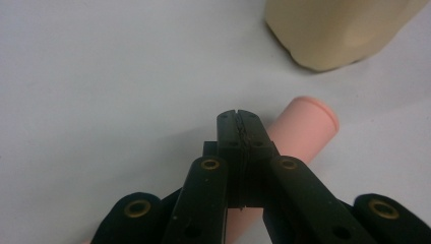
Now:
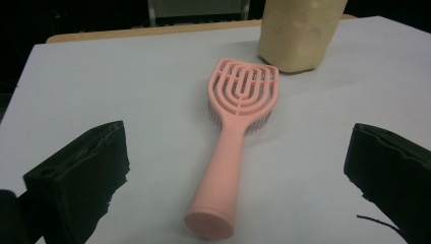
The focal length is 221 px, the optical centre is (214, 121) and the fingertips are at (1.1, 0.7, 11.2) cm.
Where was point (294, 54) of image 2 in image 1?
[337, 44]
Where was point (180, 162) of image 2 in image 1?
out of view
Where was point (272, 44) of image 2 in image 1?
[294, 17]
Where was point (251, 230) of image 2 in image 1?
out of view
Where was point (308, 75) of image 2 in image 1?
[352, 71]
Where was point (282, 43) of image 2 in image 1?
[315, 20]
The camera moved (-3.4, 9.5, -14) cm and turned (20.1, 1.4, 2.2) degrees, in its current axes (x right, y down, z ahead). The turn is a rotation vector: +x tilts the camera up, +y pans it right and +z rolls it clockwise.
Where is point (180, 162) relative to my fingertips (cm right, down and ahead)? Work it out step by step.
Match in image 1: out of view, so can't triangulate
Depth ≈ 19.5 cm
Right of the camera = (x − centre x) × depth ÷ focal length = (180 − 214) × 19.5 ÷ 221 = -3.0 cm
Down from the camera = (y − centre y) × depth ÷ focal length = (162 − 121) × 19.5 ÷ 221 = 3.6 cm
Offset = (right, down, depth) − fingertips = (-3.0, 3.6, 19.5) − (1.1, 0.7, 11.2) = (-4.1, 2.9, 8.3) cm
Between the fingers? no
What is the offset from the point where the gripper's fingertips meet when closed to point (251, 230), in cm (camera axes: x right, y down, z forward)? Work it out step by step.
Match in image 1: out of view, so can't triangulate
Depth ≈ 15.5 cm
Right of the camera = (x − centre x) × depth ÷ focal length = (251 − 214) × 15.5 ÷ 221 = 2.6 cm
Down from the camera = (y − centre y) × depth ÷ focal length = (230 − 121) × 15.5 ÷ 221 = 7.6 cm
Offset = (right, down, depth) − fingertips = (2.6, 7.6, 15.5) − (1.1, 0.7, 11.2) = (1.5, 6.9, 4.3) cm
Between the fingers? no
